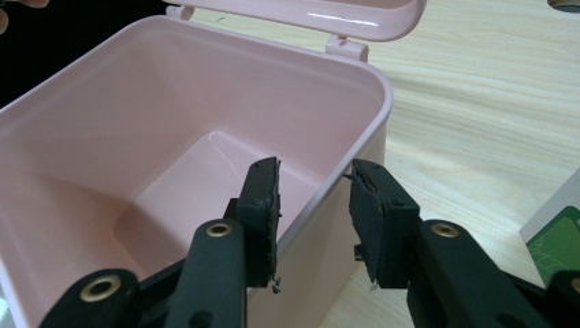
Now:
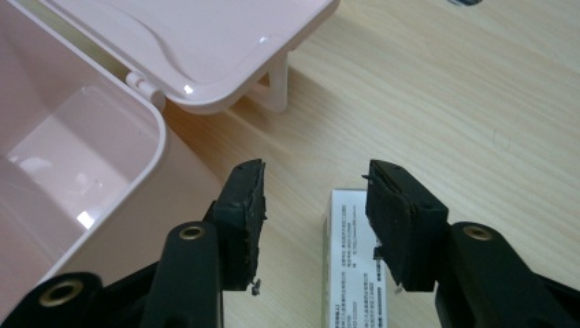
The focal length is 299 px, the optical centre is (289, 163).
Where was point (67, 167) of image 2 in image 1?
[193, 211]
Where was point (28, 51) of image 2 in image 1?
[172, 97]
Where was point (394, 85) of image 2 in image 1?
[544, 88]
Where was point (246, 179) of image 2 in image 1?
on the gripper
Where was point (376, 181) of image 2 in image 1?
on the gripper
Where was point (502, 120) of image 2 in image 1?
out of view
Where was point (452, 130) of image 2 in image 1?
out of view
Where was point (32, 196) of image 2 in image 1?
[156, 244]
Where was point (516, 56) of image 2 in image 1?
out of view
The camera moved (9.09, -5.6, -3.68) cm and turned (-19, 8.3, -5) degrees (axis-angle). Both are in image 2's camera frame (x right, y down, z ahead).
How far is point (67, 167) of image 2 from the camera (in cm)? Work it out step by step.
Match in image 1: (193, 211)
Lens distortion: small
Without the rotation = (193, 211) rotated by (19, -8.3, 5) degrees = (142, 100)
Shift in x = 142 - 67 = 75 px
Pixels from centre = 142 - 289 = -147 px
Depth = (focal length × move right - pixels from centre × move ahead) / shift = (299 × 9.09 - (-147) × (-3.68)) / 75 = (2717.91 - 540.96) / 75 = 2176.95 / 75 = 29.0 cm
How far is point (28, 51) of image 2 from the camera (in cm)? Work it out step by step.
Match in image 1: (172, 97)
Lens distortion: small
Without the rotation = (172, 97) rotated by (19, -8.3, 5) degrees = (107, -46)
Shift in y = -46 - 51 = -97 px
Pixels from centre = -46 - 163 = -209 px
Depth = (focal length × move down - pixels from centre × move ahead) / shift = (299 × (-5.6) - (-209) × (-3.68)) / (-97) = (-1674.4 - 769.12) / (-97) = -2443.52 / (-97) = 25.2 cm
